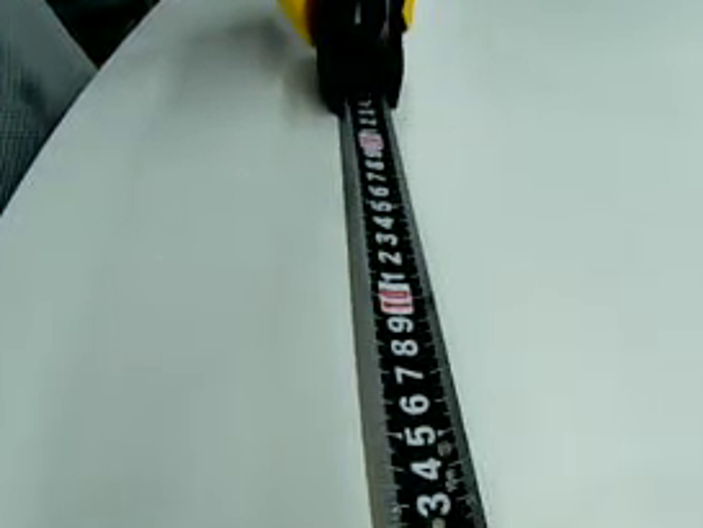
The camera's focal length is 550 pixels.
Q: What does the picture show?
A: A tape measure extended across a plain, pale surface.
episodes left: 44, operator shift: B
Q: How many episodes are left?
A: 44 episodes
Q: How much farther away does pixel <9, 284> sit than the blade @ <395, 361>? Measure in cm.
A: about 5.7 centimetres
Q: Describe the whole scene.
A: A tape measure with a black and yellow case sits on a smooth, pale surface, with its dark numbered strip pulled out towards the camera. The numbers are white, with reddish marks at intervals. In the upper left, past the curved edge of the surface, there is a grey textured area and a dark patch.
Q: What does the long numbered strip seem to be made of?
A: Thin, coated metal
